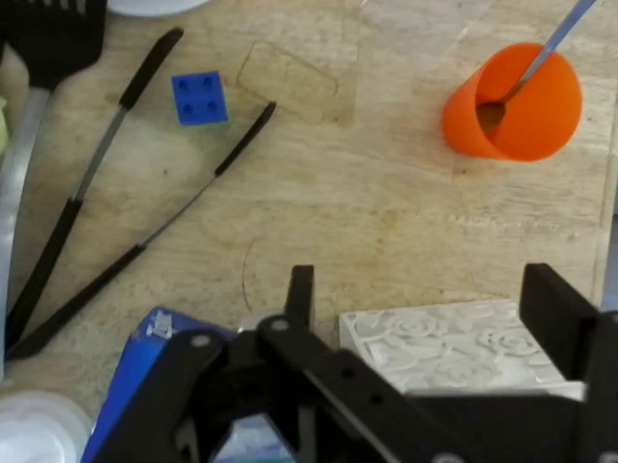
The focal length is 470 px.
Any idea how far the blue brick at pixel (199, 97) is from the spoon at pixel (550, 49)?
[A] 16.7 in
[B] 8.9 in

B

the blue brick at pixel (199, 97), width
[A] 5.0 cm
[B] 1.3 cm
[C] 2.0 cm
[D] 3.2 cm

D

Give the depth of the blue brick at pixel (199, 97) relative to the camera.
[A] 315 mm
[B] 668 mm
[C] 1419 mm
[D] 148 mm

A

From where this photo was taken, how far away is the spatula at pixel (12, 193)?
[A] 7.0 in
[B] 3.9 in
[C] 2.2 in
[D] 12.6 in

D

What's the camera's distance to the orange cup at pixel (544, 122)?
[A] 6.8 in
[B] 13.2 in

B

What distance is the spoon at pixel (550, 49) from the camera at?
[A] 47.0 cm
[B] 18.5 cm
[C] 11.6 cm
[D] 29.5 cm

D

